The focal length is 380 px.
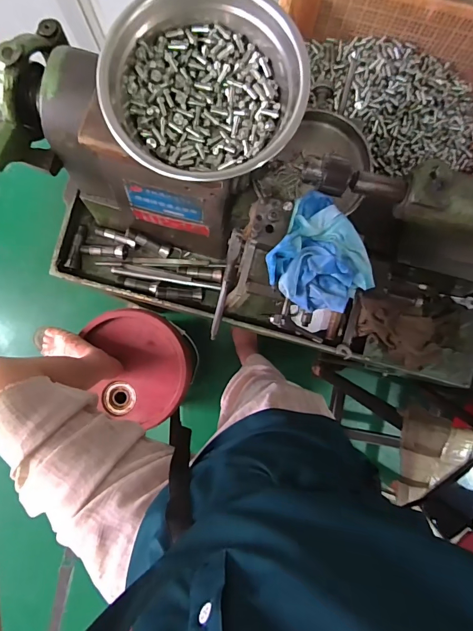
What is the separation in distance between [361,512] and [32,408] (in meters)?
0.418

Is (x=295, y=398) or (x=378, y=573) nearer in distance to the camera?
(x=378, y=573)

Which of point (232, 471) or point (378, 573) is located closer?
point (378, 573)

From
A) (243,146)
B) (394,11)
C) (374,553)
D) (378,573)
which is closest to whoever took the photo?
(378,573)

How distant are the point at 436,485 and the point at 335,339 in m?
0.285

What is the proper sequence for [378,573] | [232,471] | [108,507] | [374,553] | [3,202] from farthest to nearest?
[3,202], [108,507], [232,471], [374,553], [378,573]

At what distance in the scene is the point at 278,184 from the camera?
1.596 feet

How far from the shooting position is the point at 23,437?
1.566 ft

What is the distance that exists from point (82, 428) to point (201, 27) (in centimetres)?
48.3

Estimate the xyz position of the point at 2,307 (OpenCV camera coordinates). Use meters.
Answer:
(-0.892, -0.030, 1.411)

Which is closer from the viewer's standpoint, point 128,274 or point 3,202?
point 128,274

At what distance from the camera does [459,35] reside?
1.896 feet

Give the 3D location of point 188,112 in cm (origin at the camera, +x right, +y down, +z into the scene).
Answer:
(-4.5, -19.0, 35.5)

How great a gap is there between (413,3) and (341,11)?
98 mm

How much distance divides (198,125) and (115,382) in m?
0.746

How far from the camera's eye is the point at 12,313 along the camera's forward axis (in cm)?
142.1

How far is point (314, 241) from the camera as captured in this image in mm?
423

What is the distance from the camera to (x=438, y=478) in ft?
2.094

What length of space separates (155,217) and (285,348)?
92.9 centimetres

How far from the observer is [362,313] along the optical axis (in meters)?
0.634

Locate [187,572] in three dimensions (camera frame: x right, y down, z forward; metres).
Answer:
(-0.036, 0.182, 0.271)

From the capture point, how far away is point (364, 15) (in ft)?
1.905

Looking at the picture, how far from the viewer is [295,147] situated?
1.611ft
